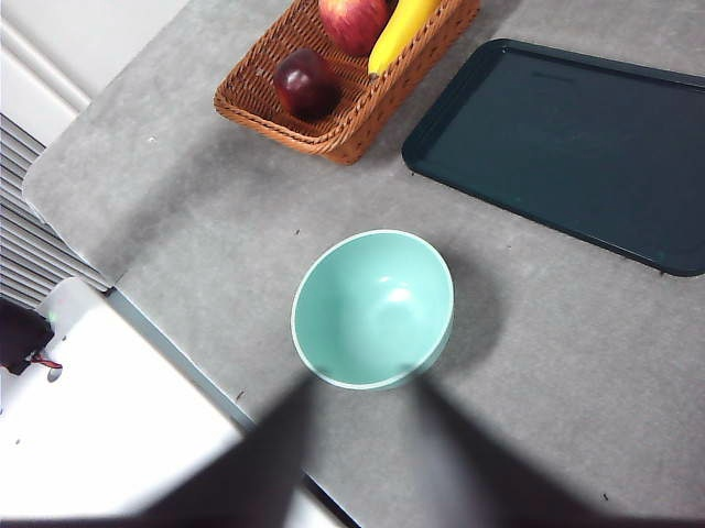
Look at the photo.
what is distance of the teal bowl near (372,309) to the camera
Give it in cm.
Answer:
39.1 cm
Tell me the distance from the viewpoint to the spot at (198,88). Give it in cm.
Answer:
65.3 cm
What's the camera depth reading for the spot at (164,439), in cm?
Answer:
41.6 cm
The spot at (84,220) farther than the spot at (274,240) by, in cm?
Answer:
12.9 cm
Identify the one closer to the camera: the spot at (474,329) or the spot at (393,122).
Answer:
the spot at (474,329)
How much distance separates the camera from the spot at (369,381), in cm?
Answer:
33.9 cm
In three-dimensional space, how far apart are the spot at (474,329) and the teal bowl near (372,309), in cm?
Answer:
7.9 cm
